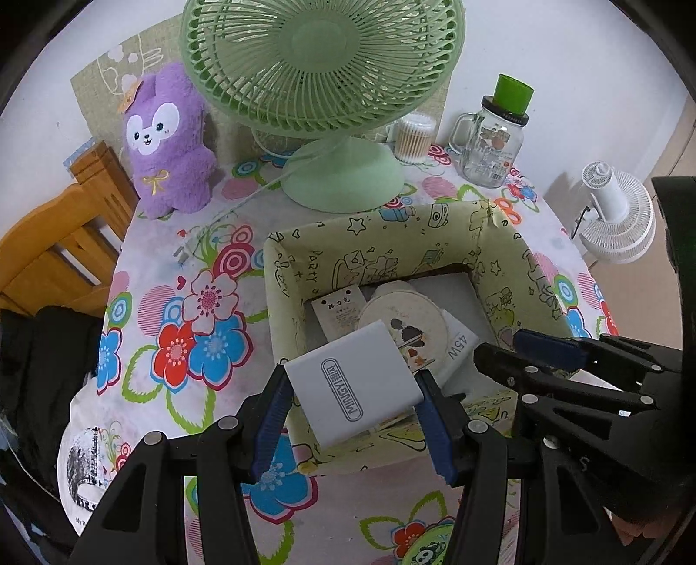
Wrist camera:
The distance between the lens and the pale green patterned box seen at <283, 278> is 6.6 inches.
The small white card seen at <339, 311> has a depth from the camera of 8.8 inches.
From the lens, the purple plush toy seen at <170, 144> is about 9.0 inches away.
Of the round cream disc seen at <403, 324> and the spot at <346, 152>, the one farther from the camera is the spot at <346, 152>.
Looking through the camera, the white charger block seen at <355, 387> is about 3.9 inches away.
The green desk fan seen at <322, 87> appears at a camera distance of 5.7 inches.
Along the camera's viewing axis, the spot at <225, 204> is 12.7 inches out.
